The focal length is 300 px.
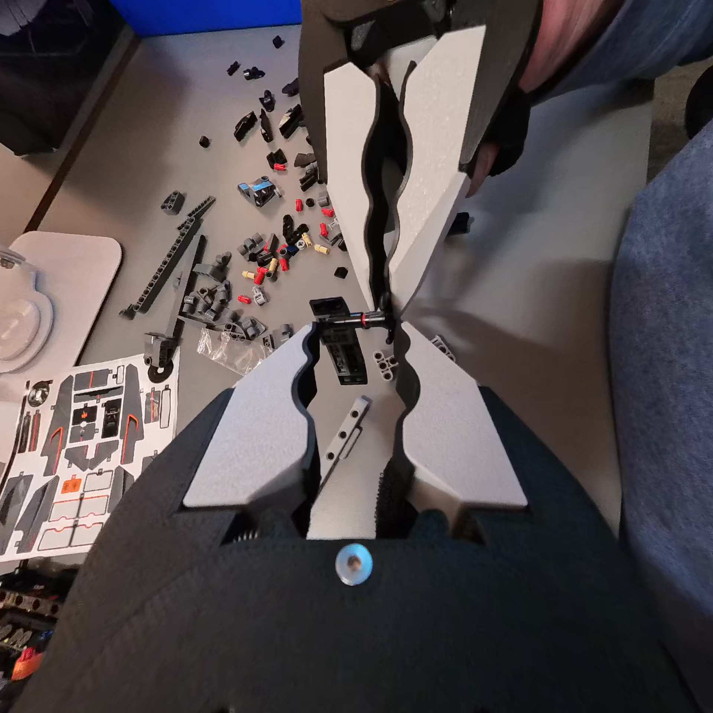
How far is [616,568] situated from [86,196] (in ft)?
1.658

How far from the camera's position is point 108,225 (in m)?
0.320

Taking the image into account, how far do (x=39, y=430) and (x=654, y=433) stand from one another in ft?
1.445

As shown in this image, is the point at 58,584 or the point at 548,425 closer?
the point at 548,425

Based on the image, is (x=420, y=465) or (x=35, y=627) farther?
(x=35, y=627)

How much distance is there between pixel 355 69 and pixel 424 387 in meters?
0.125

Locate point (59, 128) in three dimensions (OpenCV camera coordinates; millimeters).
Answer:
(-372, -286, 375)

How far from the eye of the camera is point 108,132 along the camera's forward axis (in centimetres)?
36.5

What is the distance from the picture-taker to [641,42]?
0.156 meters

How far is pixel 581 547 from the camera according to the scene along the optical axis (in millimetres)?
55

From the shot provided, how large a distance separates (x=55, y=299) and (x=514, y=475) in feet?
1.381

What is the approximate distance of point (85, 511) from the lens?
0.230m

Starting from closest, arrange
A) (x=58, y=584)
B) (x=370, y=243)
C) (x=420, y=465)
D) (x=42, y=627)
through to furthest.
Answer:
1. (x=420, y=465)
2. (x=370, y=243)
3. (x=42, y=627)
4. (x=58, y=584)

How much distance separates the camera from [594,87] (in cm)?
23.6

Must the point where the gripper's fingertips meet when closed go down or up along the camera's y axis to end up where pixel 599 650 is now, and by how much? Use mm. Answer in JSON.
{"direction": "down", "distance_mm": 56}

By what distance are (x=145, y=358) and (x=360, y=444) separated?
197 mm

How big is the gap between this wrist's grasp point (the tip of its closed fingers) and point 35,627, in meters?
0.282

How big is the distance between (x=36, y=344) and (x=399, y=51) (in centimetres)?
37.7

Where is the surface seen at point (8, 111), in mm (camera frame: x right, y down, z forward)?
(-387, -273, 333)

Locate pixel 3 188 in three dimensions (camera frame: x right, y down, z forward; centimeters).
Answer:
(-45.0, -21.5, 38.2)

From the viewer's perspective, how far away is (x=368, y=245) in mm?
130

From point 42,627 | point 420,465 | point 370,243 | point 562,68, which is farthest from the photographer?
point 42,627

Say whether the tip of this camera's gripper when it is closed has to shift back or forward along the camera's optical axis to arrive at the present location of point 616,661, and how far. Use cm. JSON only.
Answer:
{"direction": "back", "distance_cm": 11.1}

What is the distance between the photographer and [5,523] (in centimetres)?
23.3

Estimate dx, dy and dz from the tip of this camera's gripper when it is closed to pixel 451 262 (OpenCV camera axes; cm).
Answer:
(7.1, -5.6, 7.5)

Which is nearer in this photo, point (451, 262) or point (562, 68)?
point (562, 68)

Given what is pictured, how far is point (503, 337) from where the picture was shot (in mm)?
204
